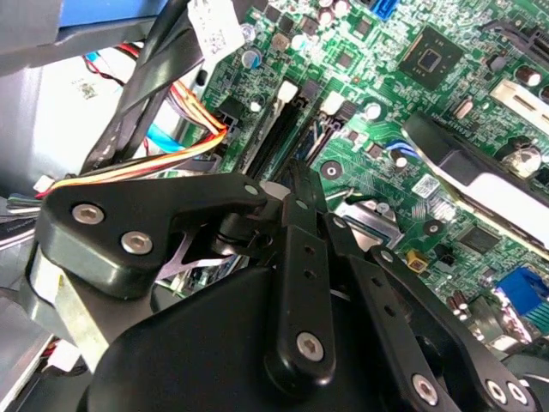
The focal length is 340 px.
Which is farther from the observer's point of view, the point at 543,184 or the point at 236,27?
the point at 543,184

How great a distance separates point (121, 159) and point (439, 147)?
0.417ft

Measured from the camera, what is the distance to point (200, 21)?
0.09m

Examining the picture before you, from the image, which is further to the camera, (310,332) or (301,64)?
(301,64)

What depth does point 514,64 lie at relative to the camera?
156mm

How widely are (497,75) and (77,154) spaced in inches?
9.48

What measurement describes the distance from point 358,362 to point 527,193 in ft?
0.30

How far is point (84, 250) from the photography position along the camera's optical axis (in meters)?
0.07

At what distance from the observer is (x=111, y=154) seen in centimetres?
13.9

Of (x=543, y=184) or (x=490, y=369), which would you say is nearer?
(x=490, y=369)

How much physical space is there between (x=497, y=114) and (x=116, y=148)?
0.595 feet

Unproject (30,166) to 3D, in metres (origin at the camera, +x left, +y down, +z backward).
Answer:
(0.162, -0.024, -0.224)

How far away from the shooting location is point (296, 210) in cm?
11.8

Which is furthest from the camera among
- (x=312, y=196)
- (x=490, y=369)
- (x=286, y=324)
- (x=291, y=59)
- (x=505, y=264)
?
(x=505, y=264)

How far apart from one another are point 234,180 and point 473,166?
8.0cm

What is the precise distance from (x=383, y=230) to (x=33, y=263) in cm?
17.6

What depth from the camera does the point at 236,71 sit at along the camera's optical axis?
0.546 feet

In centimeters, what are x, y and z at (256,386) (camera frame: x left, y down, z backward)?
(0.3, 3.2, -5.9)

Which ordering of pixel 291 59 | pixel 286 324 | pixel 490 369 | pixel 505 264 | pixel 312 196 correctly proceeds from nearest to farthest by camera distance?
pixel 286 324 → pixel 490 369 → pixel 312 196 → pixel 291 59 → pixel 505 264

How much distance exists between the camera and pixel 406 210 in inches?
7.99

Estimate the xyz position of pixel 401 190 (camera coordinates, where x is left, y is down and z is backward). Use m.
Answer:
(-0.074, -0.007, -0.196)

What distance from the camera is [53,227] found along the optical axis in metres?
0.07

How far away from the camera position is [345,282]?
0.318 ft
